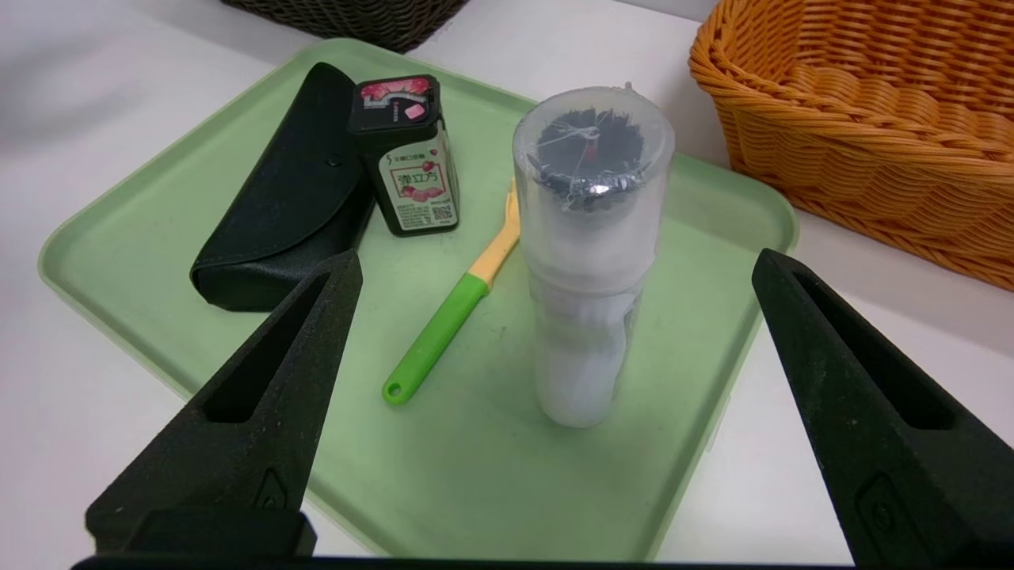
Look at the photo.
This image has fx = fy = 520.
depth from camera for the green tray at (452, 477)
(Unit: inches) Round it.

Around 9 inches.

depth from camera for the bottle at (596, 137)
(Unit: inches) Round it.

Around 5 inches.

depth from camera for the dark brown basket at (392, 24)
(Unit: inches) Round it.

Around 15 inches.

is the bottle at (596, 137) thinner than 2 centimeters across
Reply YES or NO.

NO.

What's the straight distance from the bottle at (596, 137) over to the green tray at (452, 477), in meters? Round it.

Around 0.17 meters.

